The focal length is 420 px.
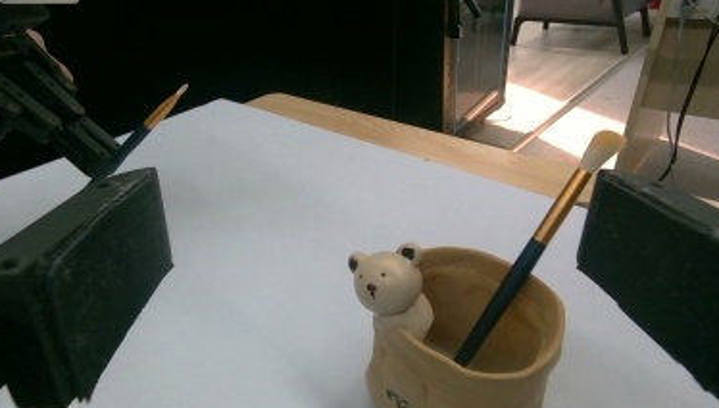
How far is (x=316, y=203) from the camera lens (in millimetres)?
395

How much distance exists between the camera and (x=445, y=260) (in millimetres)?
209

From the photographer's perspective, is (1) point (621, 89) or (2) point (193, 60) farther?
(1) point (621, 89)

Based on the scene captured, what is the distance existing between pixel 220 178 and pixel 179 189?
0.043m

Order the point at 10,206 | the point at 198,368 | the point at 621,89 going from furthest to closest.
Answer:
1. the point at 621,89
2. the point at 10,206
3. the point at 198,368

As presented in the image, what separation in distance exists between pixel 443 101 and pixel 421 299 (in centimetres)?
149.9

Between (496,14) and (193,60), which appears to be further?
(496,14)

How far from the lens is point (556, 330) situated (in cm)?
16.5

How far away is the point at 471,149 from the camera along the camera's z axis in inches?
19.43

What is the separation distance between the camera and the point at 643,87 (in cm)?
126.6

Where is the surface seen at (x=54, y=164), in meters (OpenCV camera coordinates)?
(-0.394, -0.051, 0.525)

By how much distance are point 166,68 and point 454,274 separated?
3.898 ft

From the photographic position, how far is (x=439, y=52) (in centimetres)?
147.6

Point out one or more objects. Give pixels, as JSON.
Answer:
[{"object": "cup", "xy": [468, 360]}]

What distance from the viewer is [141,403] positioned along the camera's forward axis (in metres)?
0.235

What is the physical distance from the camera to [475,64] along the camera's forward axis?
1.768 m

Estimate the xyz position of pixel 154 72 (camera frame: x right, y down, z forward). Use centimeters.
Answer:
(-56.7, -36.5, 113.0)

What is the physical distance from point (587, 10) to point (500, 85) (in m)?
1.302
